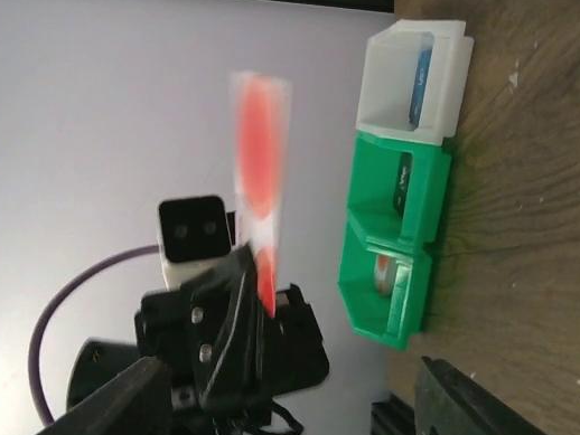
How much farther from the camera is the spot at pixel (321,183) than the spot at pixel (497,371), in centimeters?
41.1
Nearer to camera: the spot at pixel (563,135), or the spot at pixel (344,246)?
spot at pixel (563,135)
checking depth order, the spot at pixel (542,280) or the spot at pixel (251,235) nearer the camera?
spot at pixel (251,235)
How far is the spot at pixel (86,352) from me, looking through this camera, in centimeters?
28.9
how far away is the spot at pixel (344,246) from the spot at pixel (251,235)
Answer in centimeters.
48.7
